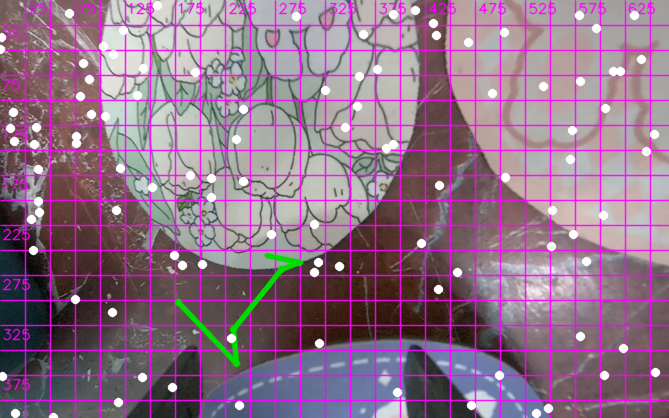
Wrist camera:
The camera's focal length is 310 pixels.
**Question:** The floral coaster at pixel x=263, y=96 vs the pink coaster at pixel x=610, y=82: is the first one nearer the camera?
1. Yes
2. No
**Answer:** 2.

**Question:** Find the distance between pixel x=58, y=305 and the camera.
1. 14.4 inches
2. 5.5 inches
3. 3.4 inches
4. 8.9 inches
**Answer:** 4.

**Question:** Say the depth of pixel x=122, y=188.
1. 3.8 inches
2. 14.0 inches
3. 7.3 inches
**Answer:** 3.

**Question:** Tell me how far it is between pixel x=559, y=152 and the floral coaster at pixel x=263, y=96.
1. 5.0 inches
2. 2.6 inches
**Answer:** 1.

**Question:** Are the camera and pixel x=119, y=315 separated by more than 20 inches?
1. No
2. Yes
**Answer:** 1.

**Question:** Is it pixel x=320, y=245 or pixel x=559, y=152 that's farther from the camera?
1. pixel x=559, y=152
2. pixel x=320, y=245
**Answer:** 2.

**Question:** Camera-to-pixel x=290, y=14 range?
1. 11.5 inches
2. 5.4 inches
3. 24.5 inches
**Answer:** 2.

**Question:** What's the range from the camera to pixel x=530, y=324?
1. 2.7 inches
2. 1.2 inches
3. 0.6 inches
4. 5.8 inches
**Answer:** 4.

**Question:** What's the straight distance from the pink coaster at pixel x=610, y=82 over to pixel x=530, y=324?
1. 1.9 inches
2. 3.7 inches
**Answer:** 2.

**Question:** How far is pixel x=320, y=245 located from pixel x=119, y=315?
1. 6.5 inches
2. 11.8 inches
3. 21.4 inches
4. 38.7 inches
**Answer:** 1.

